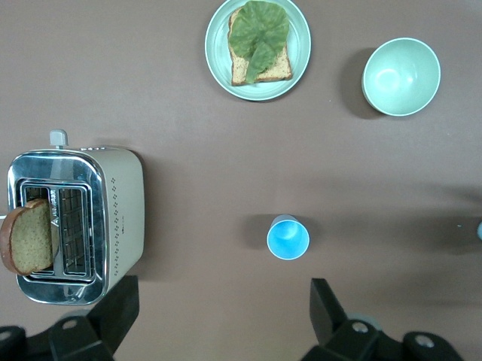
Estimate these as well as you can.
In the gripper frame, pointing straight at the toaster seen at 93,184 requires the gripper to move up.
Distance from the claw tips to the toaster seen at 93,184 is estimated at 360 millimeters.
